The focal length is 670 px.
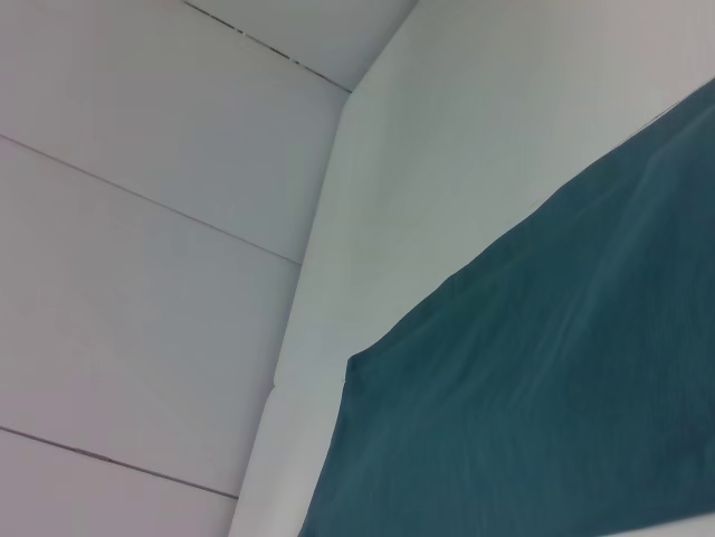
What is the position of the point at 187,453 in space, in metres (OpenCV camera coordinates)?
(-0.245, 0.253, 0.944)

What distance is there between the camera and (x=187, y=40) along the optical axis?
117.6 cm

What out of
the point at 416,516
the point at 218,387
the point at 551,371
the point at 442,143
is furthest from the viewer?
the point at 218,387

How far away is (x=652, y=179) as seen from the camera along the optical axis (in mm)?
409

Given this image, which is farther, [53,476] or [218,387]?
[218,387]

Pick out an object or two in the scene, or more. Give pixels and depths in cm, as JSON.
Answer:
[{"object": "shirt", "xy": [536, 415], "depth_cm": 41.8}]

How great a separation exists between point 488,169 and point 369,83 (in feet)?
2.112

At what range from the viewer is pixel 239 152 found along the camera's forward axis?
1.164 m

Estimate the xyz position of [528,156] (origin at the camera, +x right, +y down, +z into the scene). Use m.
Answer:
(0.136, -0.095, 0.560)

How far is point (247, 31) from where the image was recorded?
4.003 feet

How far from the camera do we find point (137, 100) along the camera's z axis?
1103 millimetres

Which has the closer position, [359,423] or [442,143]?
[359,423]

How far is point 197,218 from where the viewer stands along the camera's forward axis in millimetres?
1088

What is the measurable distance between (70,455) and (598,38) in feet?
2.570

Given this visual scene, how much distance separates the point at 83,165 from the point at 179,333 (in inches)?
11.61

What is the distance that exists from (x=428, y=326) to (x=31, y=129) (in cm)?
73.0

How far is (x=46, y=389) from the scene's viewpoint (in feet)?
2.945

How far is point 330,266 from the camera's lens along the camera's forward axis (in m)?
0.973
